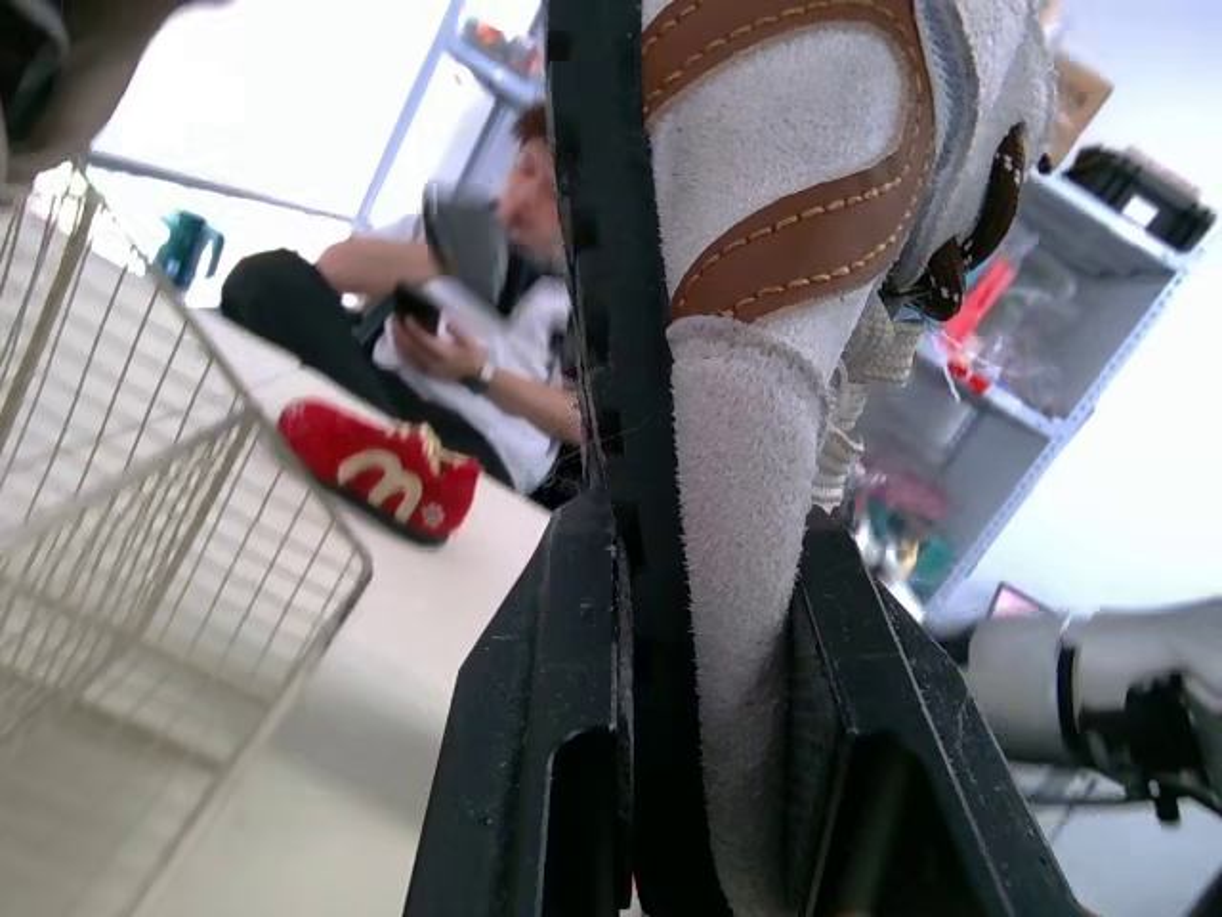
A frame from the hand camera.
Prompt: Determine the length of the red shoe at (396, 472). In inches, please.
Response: 6.0

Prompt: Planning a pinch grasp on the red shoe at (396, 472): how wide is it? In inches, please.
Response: 2.6

